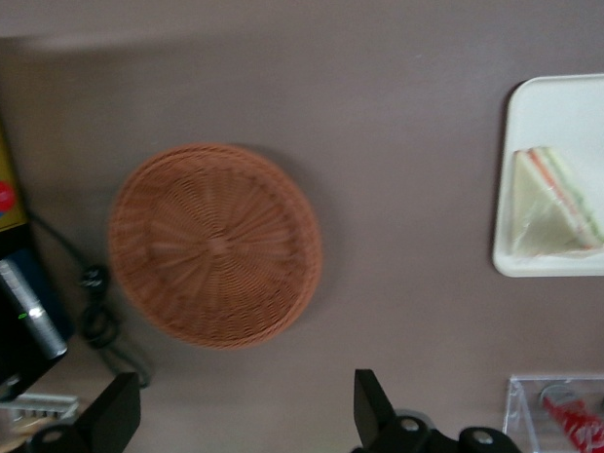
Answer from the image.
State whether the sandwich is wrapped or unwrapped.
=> Wrapped in clear plastic
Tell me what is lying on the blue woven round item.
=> The round woven item is reddish-brown rather than blue, and nothing is lying on it.
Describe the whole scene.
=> A round wicker item sits on a plain greyish-brown surface, with a wrapped sandwich on a white tray to the right. A red can lies in a clear container at the lower right, while a dark device and a black cable are on the left. Black gripper parts show along the bottom edge.
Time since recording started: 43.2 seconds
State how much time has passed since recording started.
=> 43.2 seconds have passed since recording started.
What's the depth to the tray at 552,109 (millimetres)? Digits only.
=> 477
